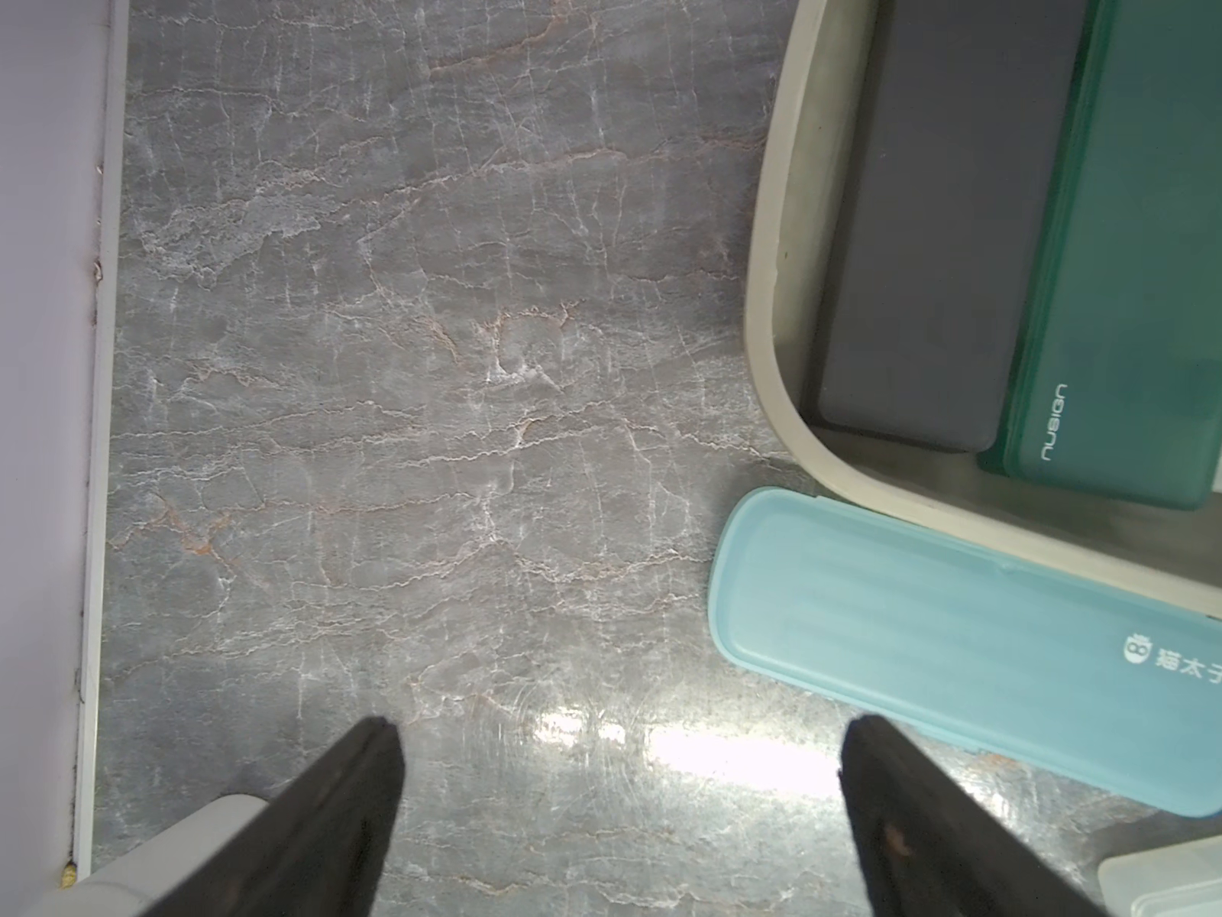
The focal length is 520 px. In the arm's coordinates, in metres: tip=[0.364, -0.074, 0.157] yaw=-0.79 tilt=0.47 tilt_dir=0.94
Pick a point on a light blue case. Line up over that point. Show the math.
Light blue case: at (1029, 663)
Spot straight below the gripper: (636, 565)
Error right in the picture ≈ 0.162 m
Error up in the picture ≈ -0.032 m
Picture right, in the arm's axes = (cos(yaw), sin(yaw)) = (cos(-0.79), sin(-0.79)) = (0.704, -0.710)
Picture up, in the arm's axes = (-sin(yaw), cos(yaw)) = (0.710, 0.704)
Move = error right × picture right + error up × picture up = 0.162 × (0.704, -0.710) + (-0.032) × (0.710, 0.704) = (0.091, -0.138) m
Target = tip + move = (0.364, -0.074) + (0.091, -0.138) = (0.455, -0.212) m
Distance to move = √(0.091² + (-0.138)²) = 0.165 m
Lined up before moving (within 0.02 m)? 0.165 ≥ 0.02, so no
